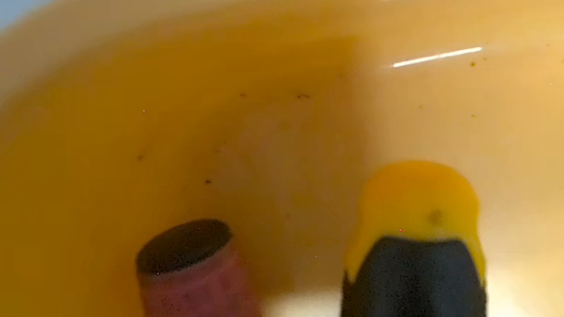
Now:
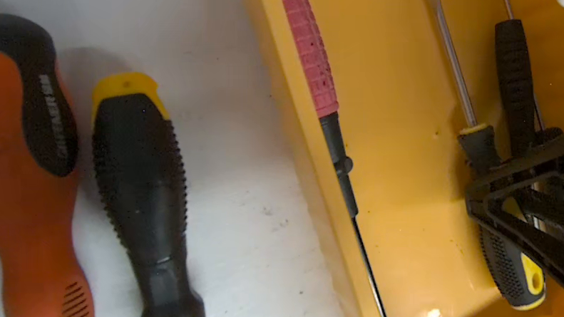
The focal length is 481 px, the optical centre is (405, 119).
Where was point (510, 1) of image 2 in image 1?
out of view
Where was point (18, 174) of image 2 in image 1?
out of view
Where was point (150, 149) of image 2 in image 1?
out of view
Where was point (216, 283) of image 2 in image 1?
out of view
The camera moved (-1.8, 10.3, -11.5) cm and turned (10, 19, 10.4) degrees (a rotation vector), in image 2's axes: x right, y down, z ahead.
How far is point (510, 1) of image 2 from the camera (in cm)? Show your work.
Match in image 1: out of view, so can't triangulate
Depth ≈ 26.1 cm
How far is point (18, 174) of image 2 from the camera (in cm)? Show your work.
Match in image 1: out of view, so can't triangulate
Depth ≈ 13.6 cm
